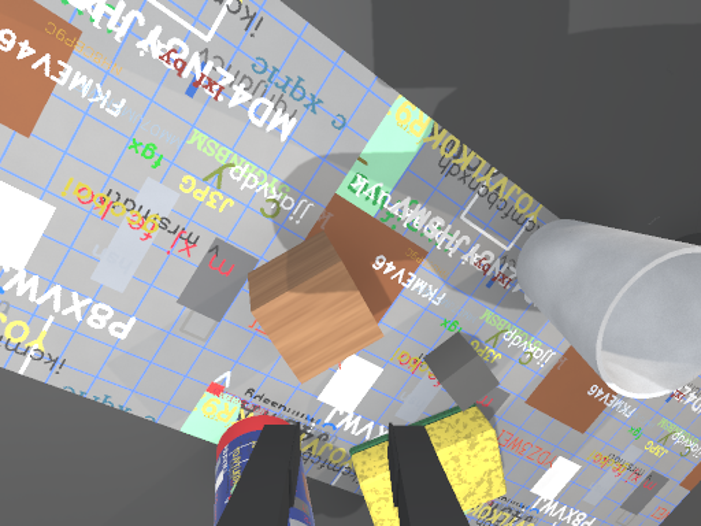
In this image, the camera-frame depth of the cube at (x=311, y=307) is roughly 10 inches.
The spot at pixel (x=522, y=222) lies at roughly 13 inches from the camera.
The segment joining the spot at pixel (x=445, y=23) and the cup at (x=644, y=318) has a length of 8 inches.
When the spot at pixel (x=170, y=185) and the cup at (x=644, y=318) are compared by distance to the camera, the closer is the spot at pixel (x=170, y=185).
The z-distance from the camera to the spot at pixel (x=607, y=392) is 16 inches.
